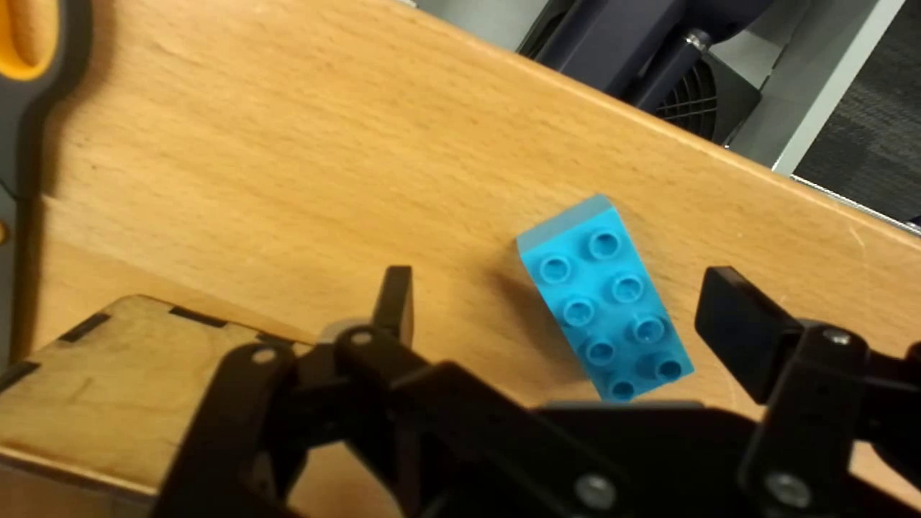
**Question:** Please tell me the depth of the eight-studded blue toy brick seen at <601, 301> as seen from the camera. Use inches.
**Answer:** about 6 in

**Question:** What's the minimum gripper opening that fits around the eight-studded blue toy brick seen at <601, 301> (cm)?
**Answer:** about 3 cm

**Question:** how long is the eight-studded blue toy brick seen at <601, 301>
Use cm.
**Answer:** about 6 cm

